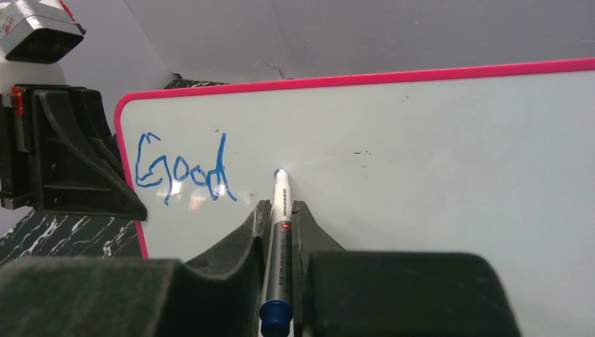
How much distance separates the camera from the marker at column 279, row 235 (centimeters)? about 12.2 cm
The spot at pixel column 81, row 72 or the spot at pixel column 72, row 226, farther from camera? the spot at pixel column 81, row 72
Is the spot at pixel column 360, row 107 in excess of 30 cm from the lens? no
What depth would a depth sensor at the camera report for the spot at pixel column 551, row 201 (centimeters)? about 15.7 cm
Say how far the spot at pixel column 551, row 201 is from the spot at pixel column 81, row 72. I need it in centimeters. about 82.5 cm
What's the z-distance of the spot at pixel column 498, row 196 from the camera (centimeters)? about 16.5 cm
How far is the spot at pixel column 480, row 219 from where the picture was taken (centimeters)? about 17.0 cm
